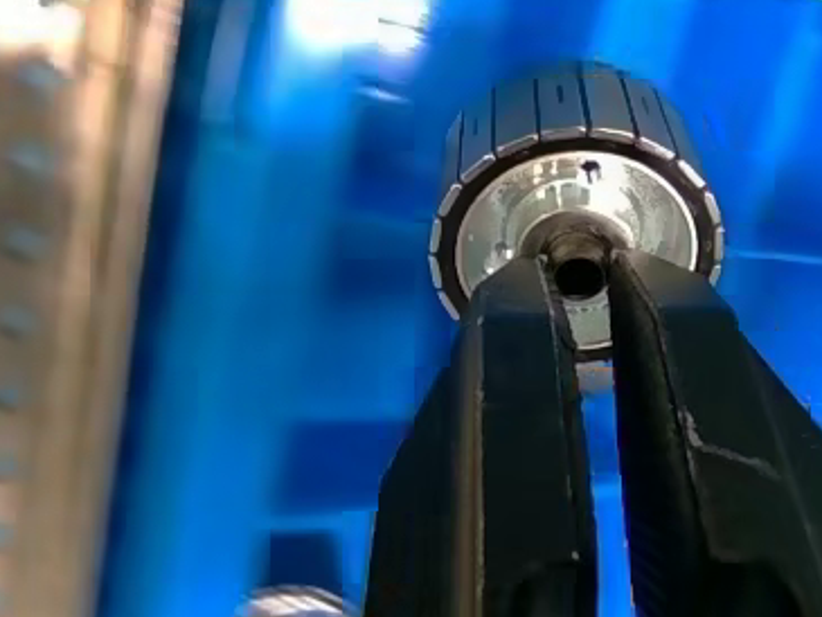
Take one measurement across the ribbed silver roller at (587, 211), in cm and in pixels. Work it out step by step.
Real size: about 3.7 cm
Edge pixels: (443, 188), (721, 234)
Size in pixels = sqrt((721 - 443)^2 + (234 - 188)^2) = 282 px
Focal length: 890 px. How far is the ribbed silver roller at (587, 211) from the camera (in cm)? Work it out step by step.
Distance from the camera = focal length * real size / size in pixels = 890 * 3.7 / 282 = 11.7 cm
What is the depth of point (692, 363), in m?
0.074
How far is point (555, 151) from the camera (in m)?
0.111
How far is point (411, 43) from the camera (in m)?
0.171
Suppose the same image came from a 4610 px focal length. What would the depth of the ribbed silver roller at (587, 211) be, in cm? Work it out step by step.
Distance from the camera = focal length * real size / size in pixels = 4610 * 3.7 / 282 = 60.5 cm
